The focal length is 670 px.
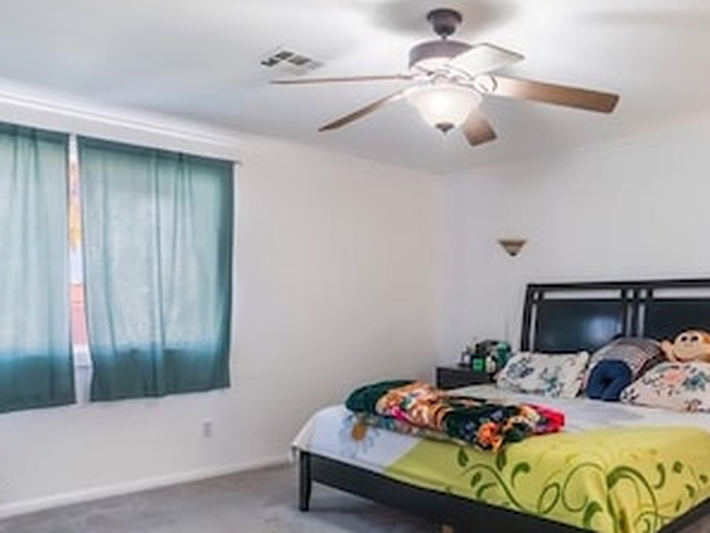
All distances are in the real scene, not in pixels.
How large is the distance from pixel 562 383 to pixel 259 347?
2285 millimetres

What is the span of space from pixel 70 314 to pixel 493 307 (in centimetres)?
324

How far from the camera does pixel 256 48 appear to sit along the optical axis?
11.5 ft

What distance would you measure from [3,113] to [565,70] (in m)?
3.19

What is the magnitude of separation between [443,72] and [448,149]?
2.67 m

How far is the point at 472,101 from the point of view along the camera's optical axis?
2888mm

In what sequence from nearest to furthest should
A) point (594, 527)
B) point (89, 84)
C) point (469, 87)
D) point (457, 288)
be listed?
1. point (594, 527)
2. point (469, 87)
3. point (89, 84)
4. point (457, 288)

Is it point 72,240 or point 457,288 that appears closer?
point 72,240

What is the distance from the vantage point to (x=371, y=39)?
10.7 feet

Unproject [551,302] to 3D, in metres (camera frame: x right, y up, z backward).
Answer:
(1.61, -0.29, -5.25)

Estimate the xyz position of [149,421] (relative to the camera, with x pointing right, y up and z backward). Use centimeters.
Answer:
(-133, -106, -474)

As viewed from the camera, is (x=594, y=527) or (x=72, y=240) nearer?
(x=594, y=527)

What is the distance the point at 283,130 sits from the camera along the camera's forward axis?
5.03 metres

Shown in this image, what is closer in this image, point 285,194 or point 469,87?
point 469,87

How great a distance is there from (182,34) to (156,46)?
24cm

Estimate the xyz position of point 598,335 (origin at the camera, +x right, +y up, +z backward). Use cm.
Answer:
(186, -53, -482)

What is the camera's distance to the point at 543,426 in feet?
9.92

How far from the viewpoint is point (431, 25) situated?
9.84ft

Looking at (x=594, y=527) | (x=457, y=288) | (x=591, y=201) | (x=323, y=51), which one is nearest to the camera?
(x=594, y=527)

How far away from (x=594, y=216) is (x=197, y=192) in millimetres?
2933

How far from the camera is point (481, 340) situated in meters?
5.85

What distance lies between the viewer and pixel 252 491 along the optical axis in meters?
4.48

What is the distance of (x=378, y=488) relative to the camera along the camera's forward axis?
3.45 meters
